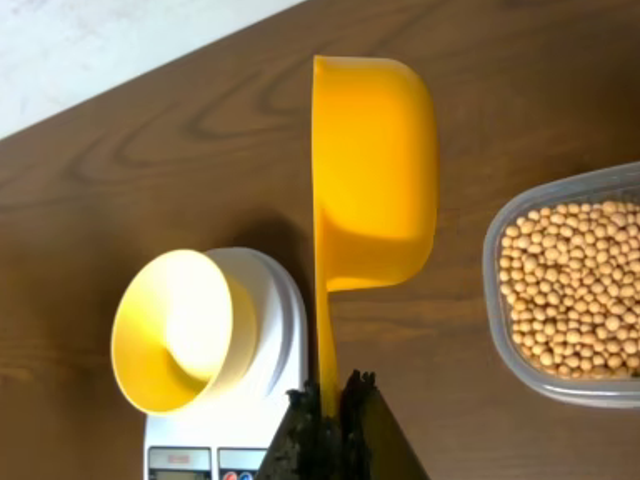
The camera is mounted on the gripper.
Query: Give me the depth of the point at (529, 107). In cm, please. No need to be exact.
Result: 40 centimeters
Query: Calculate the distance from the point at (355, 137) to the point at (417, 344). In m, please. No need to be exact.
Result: 0.30 meters
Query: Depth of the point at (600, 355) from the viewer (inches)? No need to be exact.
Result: 11 inches
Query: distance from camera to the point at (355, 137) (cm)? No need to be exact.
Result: 11 centimeters
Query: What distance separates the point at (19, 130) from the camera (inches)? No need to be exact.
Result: 30 inches
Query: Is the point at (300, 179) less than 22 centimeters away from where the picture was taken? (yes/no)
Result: no
